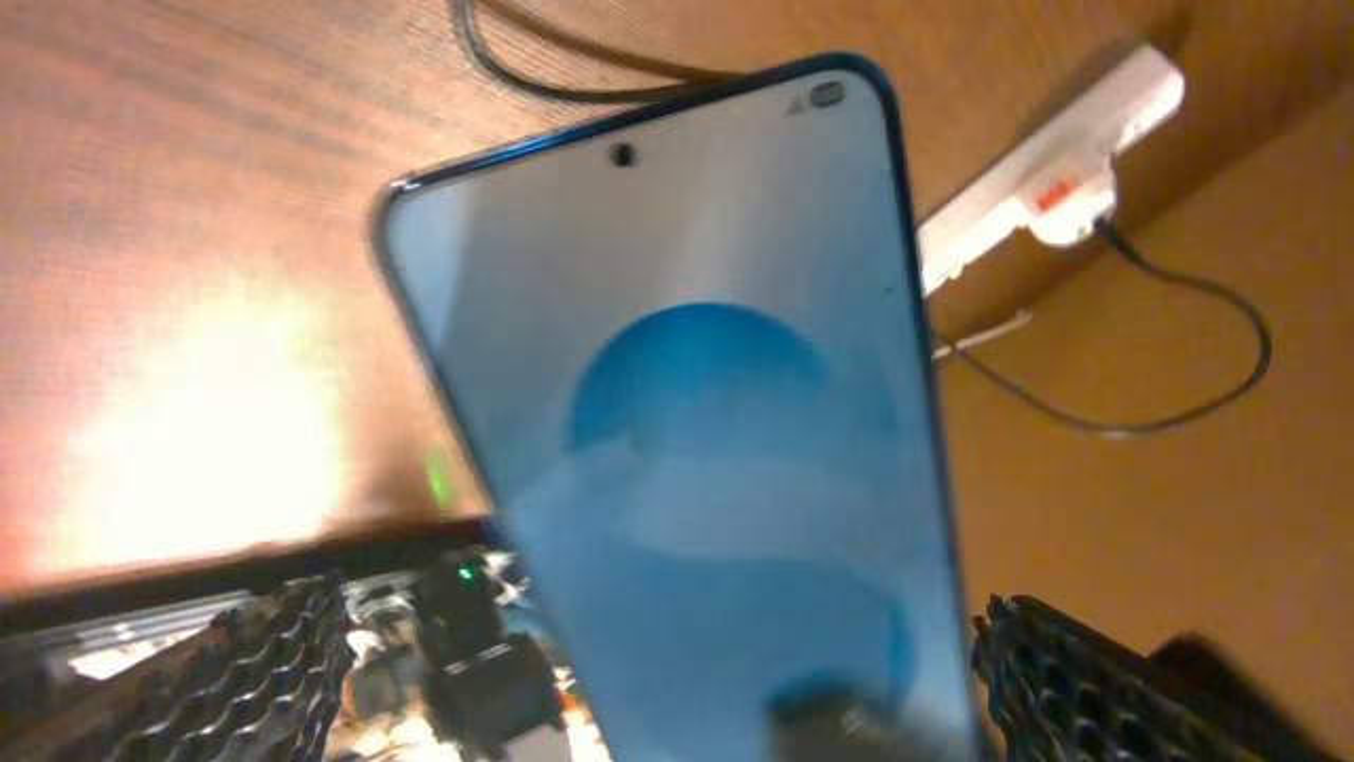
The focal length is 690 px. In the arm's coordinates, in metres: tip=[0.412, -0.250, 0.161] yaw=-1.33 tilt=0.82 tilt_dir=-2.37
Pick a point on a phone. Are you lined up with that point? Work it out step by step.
Phone: pixel (650, 265)
Spot straight below the gripper: (588, 458)
Offset right in the picture ≈ 0.019 m
Offset up in the picture ≈ 0.021 m
Picture right, in the arm's axes = (cos(yaw), sin(yaw)) = (cos(-1.33), sin(-1.33)) = (0.238, -0.971)
Picture up, in the arm's axes = (-sin(yaw), cos(yaw)) = (0.971, 0.238)
Move = offset right × picture right + offset up × picture up = 0.019 × (0.238, -0.971) + 0.021 × (0.971, 0.238) = (0.025, -0.013) m
New position = tip + move = (0.412, -0.250) + (0.025, -0.013) = (0.437, -0.263) m
Length of the move = √(0.025² + (-0.013)²) = 0.028 m
Lined up (within 0.02 m)? 0.028 ≥ 0.02, so no
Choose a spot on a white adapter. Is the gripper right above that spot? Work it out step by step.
White adapter: pixel (1046, 189)
Spot straight below the gripper: (588, 458)
Offset right in the picture ≈ 0.313 m
Offset up in the picture ≈ -0.211 m (measured in the arm's xy plane; from this camera angle, the point appears above the landing spot)
Picture right, in the arm's axes = (cos(yaw), sin(yaw)) = (cos(-1.33), sin(-1.33)) = (0.238, -0.971)
Picture up, in the arm's axes = (-sin(yaw), cos(yaw)) = (0.971, 0.238)
Move = offset right × picture right + offset up × picture up = 0.313 × (0.238, -0.971) + (-0.211) × (0.971, 0.238) = (-0.130, -0.354) m
New position = tip + move = (0.412, -0.250) + (-0.130, -0.354) = (0.282, -0.604) m
Length of the move = √((-0.130)² + (-0.354)²) = 0.377 m
Lined up (within 0.02 m)? 0.377 ≥ 0.02, so no
